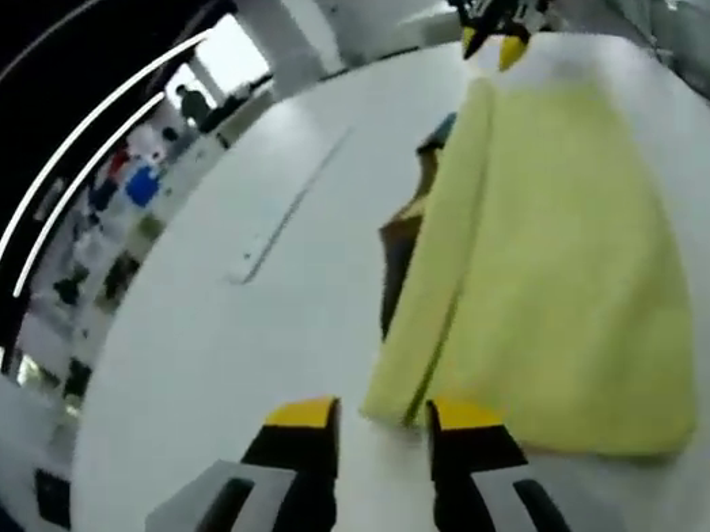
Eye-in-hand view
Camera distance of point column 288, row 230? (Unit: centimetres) roughly 30.7 cm
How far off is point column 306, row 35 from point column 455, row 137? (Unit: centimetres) roughly 404.9 cm
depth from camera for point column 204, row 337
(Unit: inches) roughly 10.8 in
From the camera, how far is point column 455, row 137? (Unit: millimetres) roughly 247 mm
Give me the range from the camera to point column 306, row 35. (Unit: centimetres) roughly 290.4 cm
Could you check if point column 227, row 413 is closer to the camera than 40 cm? yes
